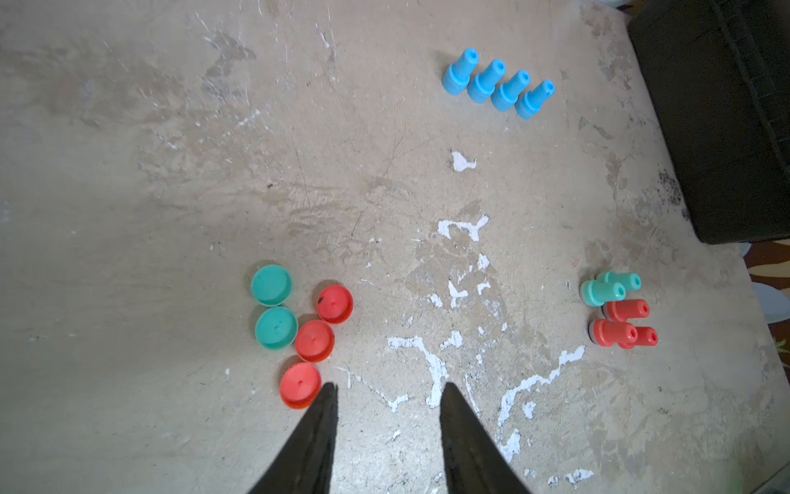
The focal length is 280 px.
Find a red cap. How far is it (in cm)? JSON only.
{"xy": [335, 302], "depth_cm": 20.6}
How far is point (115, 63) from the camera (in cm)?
19.2
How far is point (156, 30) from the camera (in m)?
0.21
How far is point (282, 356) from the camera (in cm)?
18.8
